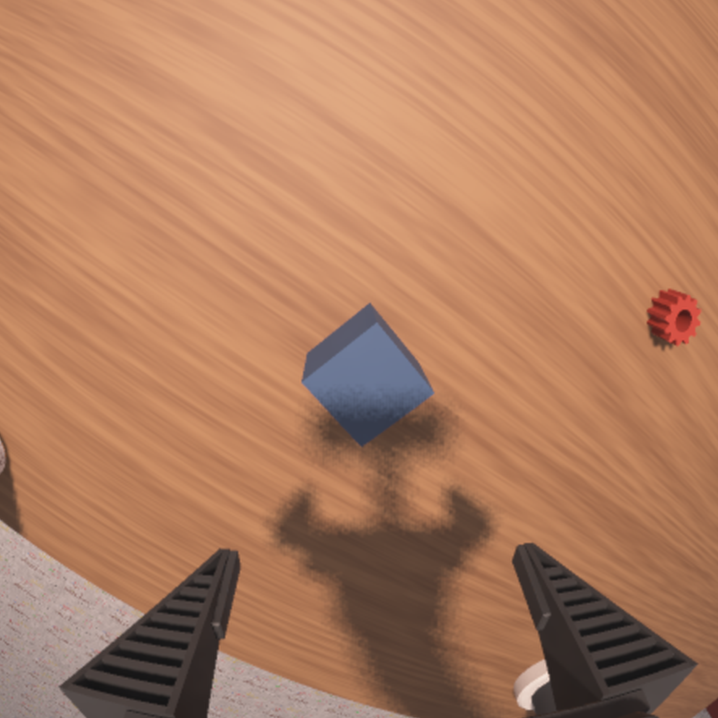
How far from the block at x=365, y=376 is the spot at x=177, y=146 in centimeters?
16.2
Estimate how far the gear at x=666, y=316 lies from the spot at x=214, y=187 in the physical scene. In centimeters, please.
28.1
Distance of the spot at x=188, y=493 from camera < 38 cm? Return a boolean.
True
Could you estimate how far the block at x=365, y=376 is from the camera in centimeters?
22.5
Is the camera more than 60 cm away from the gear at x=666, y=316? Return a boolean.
False
